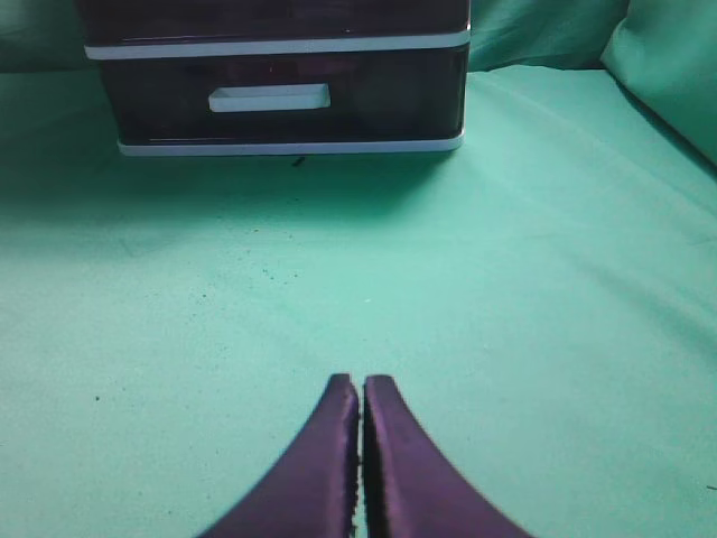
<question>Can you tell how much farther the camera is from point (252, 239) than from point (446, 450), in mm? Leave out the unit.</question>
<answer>150</answer>
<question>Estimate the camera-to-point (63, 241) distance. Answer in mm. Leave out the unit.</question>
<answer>427</answer>
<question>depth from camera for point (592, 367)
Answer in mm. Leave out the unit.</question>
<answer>302</answer>
